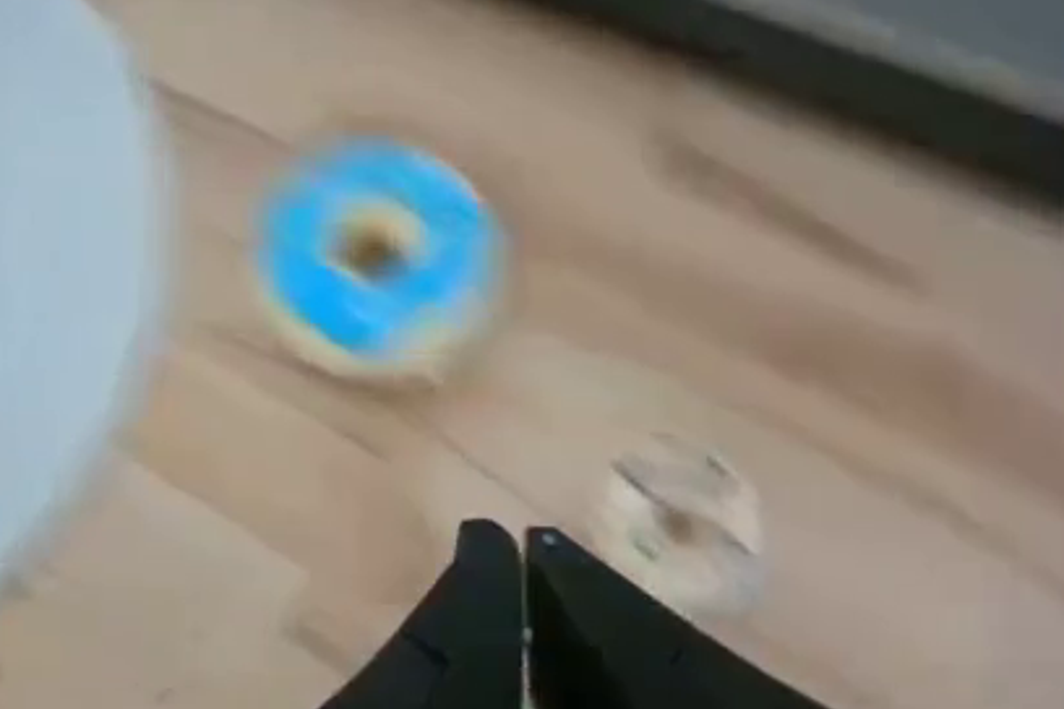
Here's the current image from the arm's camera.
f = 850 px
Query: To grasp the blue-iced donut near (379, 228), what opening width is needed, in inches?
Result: It measures about 3.1in.
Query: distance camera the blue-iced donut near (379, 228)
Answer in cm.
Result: About 27.5cm.
